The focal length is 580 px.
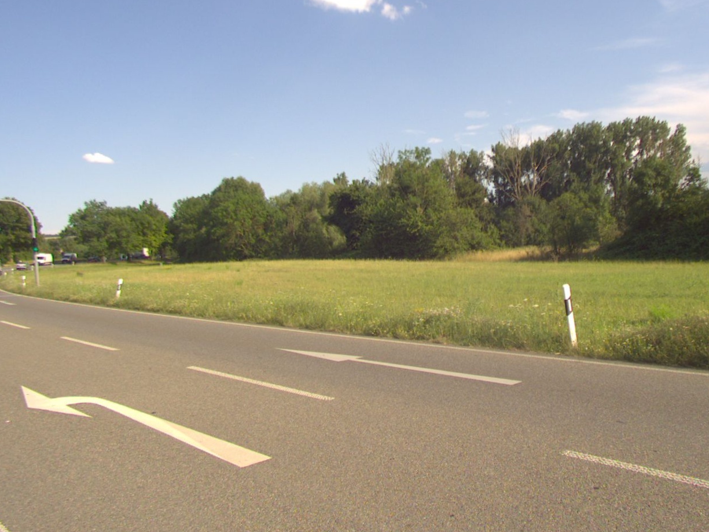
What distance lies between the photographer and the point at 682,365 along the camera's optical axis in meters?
7.26

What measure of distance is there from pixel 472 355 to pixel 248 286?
19.2 metres

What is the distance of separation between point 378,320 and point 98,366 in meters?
5.24

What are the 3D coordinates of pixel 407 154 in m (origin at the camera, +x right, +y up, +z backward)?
(6.50, 13.11, -69.11)

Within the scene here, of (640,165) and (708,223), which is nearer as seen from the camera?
(708,223)

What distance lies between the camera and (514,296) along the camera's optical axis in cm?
1664

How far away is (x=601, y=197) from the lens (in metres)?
62.5

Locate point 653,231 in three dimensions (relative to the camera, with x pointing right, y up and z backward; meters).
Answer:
(23.27, 2.62, -42.57)

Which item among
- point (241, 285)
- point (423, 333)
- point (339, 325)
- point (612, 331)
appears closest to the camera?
point (612, 331)

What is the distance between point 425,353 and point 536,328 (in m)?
1.97

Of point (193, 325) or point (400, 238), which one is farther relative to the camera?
point (400, 238)

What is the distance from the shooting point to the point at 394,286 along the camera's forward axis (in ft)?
78.2

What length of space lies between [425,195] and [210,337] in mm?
60742

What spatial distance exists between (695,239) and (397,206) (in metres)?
35.6

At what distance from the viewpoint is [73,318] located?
18876 mm

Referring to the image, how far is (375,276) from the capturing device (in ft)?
93.5

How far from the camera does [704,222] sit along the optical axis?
3830cm

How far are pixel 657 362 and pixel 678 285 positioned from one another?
1307cm

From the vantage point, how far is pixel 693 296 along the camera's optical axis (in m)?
13.9

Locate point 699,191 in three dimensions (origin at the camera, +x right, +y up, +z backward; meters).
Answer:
(23.55, 4.95, -37.01)

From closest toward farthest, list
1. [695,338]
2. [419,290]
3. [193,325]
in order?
[695,338], [193,325], [419,290]

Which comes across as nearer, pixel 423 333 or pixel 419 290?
pixel 423 333

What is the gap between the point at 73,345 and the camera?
12020mm
